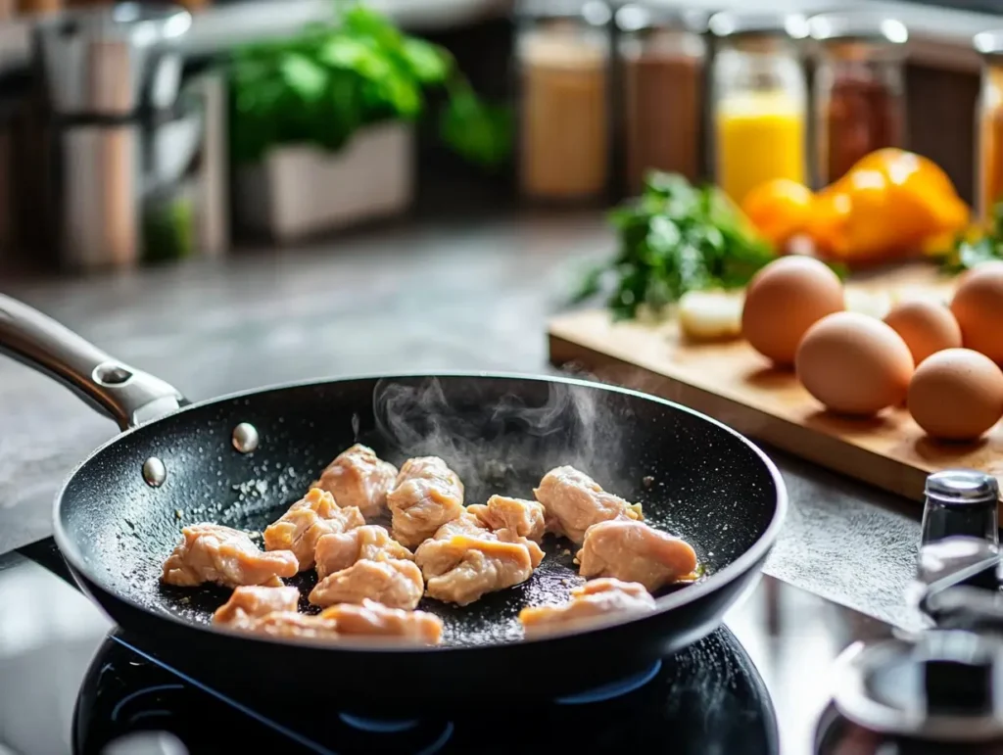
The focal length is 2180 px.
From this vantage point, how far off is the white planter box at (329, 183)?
I'd say 156.8cm.
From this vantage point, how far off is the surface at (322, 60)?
I'd say 152.7cm.
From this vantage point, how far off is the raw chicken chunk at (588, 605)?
I'd say 89.0cm.
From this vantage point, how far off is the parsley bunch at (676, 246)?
I'd say 130.0cm.
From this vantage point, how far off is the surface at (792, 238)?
I'd say 135.0cm.
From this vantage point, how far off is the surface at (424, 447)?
I'd say 107.7cm.
